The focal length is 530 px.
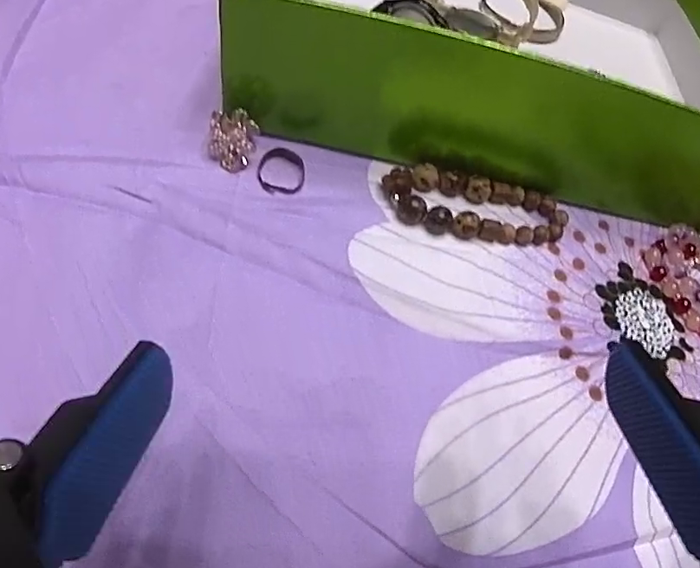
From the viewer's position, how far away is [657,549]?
16.2cm

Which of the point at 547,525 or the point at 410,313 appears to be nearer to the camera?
the point at 547,525

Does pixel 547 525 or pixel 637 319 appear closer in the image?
pixel 547 525

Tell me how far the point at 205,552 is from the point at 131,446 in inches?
2.87

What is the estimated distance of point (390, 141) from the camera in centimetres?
21.9

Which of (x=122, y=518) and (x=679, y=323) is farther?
(x=679, y=323)

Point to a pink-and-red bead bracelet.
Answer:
(699,285)

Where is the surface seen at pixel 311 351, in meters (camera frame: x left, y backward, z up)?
(0.013, -0.185, -0.024)

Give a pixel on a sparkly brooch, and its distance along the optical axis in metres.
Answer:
(644, 324), 0.210 metres

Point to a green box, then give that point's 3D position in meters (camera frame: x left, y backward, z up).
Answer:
(474,112), at (-0.048, -0.196, 0.066)

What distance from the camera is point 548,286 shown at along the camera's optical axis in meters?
0.21

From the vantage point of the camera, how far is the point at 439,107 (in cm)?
19.8

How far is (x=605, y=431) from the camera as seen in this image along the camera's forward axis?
0.18 meters

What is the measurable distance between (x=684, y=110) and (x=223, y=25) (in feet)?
0.60

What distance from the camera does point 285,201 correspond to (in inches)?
8.40

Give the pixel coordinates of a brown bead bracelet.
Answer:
[469, 203]

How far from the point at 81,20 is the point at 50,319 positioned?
182mm

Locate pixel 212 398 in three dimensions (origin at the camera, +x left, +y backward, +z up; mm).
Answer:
(46, -172, -39)

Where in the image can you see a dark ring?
(281, 170)

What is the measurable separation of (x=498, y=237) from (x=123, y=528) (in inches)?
7.13

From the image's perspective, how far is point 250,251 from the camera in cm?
20.0

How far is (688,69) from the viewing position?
289 mm
